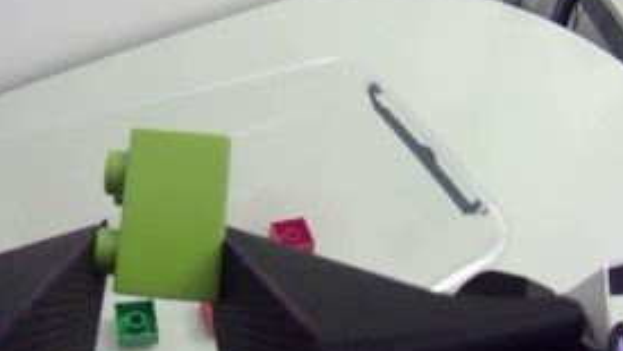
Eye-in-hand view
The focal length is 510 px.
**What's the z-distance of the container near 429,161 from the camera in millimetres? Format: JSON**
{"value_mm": 338}

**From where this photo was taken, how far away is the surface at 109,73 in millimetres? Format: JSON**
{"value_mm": 573}

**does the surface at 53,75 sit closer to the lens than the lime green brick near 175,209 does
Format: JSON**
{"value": false}

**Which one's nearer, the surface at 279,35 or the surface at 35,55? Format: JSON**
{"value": "surface at 35,55"}

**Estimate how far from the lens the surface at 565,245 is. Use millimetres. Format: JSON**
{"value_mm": 530}

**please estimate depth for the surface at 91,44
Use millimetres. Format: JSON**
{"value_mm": 576}

